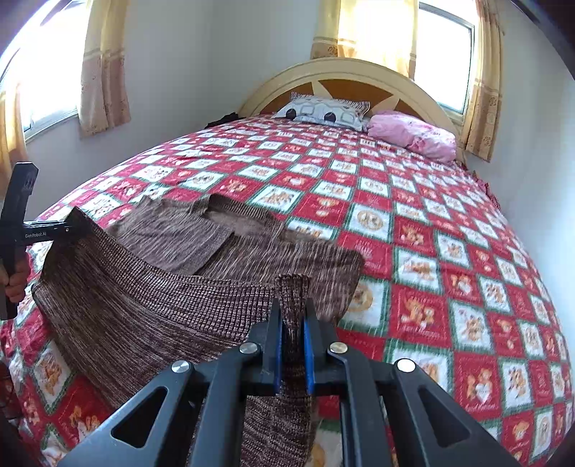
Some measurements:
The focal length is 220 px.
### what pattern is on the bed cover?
It has a patchwork of floral squares in red, green and white.

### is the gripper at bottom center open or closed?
It is closed, with its fingers pinching brown fabric.

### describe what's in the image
A black gripper holds part of a brown piece of clothing spread over a bed with a patchwork cover, with another black gripper at the left edge and windows behind.

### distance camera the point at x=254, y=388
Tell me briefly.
61 millimetres.

